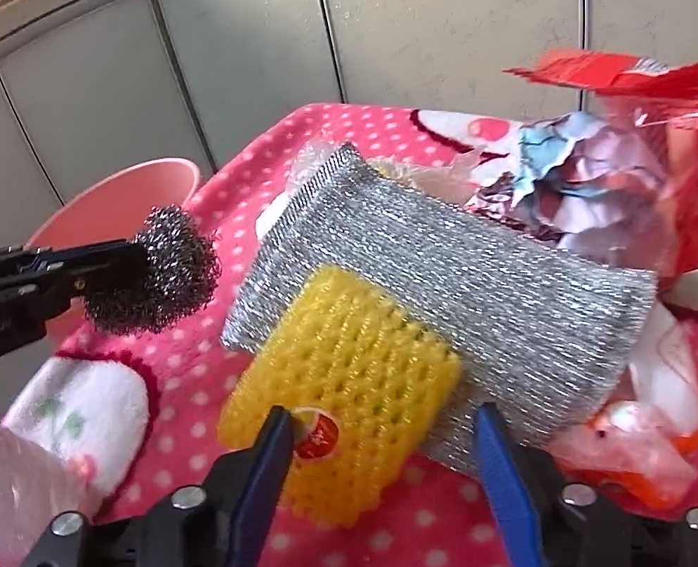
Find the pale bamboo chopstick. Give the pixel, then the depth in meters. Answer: not in the image
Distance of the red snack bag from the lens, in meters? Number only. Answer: 0.103
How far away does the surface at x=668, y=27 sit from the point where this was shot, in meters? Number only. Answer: 0.385
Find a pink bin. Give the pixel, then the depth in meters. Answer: x=122, y=202, 0.449 m
